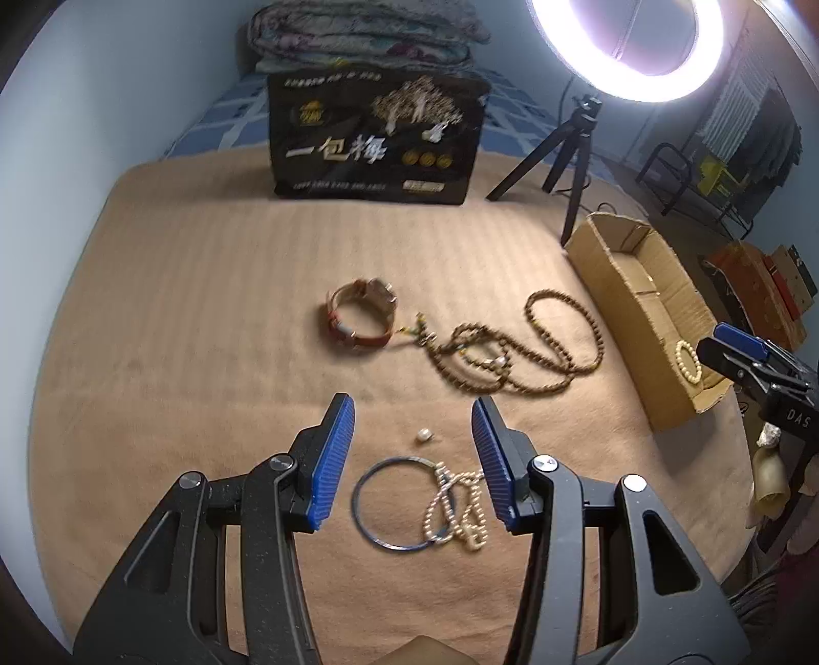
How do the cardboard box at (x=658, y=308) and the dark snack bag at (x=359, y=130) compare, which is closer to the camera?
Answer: the dark snack bag
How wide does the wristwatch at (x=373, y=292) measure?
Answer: 5.6 cm
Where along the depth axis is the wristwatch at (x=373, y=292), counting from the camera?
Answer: 26.5 cm
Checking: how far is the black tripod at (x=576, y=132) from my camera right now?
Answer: 29.5 cm
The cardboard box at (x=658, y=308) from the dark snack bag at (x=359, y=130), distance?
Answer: 45.1 cm
